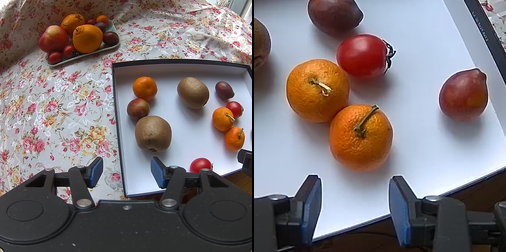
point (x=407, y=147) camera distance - 244 millimetres
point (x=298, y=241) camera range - 87 millimetres
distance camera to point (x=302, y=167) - 229 millimetres
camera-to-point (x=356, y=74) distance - 234 millimetres
